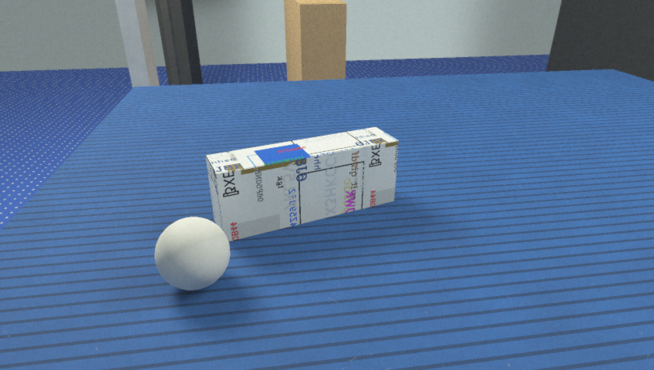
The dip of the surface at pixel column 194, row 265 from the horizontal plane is 75°.
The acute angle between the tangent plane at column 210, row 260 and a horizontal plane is 76°.
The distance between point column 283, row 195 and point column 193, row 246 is 0.114 m.
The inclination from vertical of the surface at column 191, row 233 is 66°.
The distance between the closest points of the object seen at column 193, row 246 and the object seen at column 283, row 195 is 0.028 m.
